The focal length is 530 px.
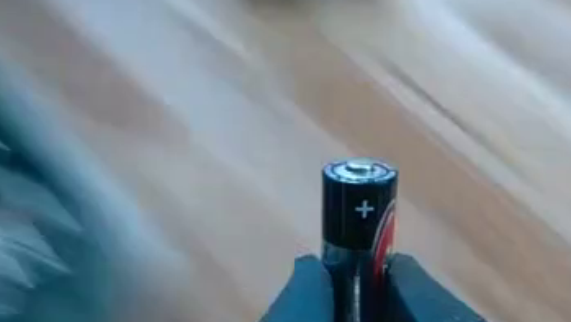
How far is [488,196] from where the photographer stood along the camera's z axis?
0.750 feet

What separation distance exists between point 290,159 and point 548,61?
0.135 meters

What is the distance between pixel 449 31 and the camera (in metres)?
0.268

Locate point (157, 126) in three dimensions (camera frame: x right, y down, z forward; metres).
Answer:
(-0.060, -0.016, 0.255)

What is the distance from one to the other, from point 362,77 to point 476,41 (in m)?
0.061

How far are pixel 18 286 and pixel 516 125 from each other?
0.231 metres

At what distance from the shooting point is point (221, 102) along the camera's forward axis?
0.848 ft

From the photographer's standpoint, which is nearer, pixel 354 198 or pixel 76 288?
pixel 354 198

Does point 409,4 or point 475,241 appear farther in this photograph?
point 409,4

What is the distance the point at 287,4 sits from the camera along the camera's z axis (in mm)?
282

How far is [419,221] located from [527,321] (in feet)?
0.191

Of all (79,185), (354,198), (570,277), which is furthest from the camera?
(79,185)

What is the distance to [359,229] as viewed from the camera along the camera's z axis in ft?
0.296

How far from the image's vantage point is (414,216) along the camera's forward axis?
0.227 metres

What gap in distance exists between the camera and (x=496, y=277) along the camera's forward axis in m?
0.213

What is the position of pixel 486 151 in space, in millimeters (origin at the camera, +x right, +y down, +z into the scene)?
(91, -4, 238)

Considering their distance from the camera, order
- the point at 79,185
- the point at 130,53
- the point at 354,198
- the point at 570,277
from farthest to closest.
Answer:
the point at 130,53 → the point at 79,185 → the point at 570,277 → the point at 354,198

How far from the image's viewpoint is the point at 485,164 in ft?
0.772

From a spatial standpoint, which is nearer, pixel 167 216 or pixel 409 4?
pixel 167 216

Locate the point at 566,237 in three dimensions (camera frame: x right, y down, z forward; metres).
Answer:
(0.119, 0.033, 0.218)

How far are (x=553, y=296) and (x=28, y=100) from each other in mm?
256

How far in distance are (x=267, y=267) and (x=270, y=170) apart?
45mm

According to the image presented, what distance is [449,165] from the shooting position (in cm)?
23.6
